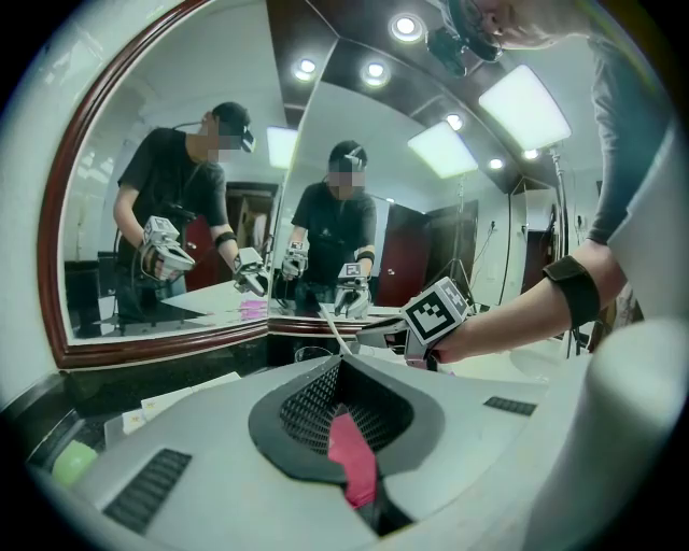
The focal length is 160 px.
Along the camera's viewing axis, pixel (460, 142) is 64 cm out.
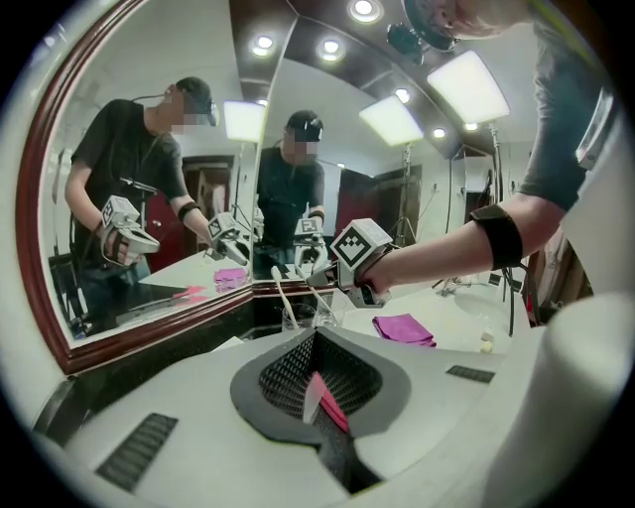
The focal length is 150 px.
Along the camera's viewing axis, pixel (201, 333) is 22 cm out.
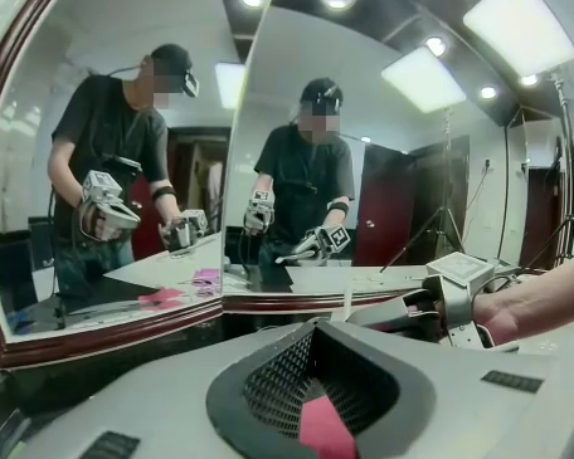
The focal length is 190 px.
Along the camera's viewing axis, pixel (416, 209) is 196 cm out.
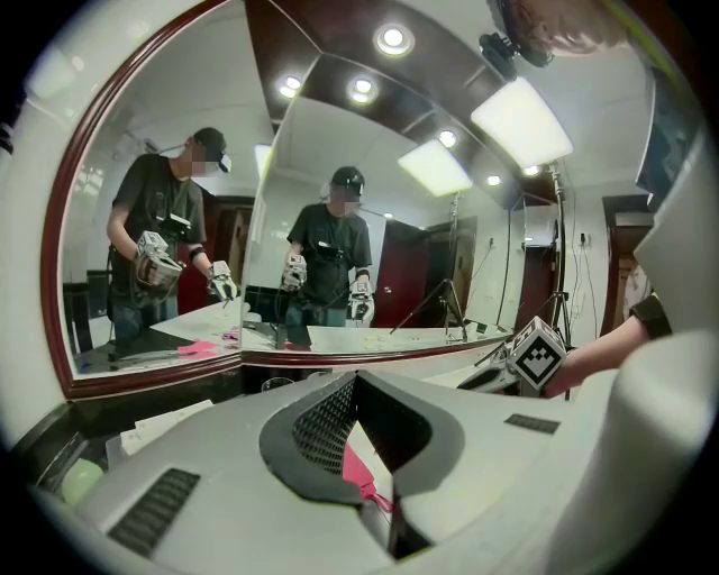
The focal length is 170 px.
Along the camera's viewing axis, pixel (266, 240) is 161 cm out.
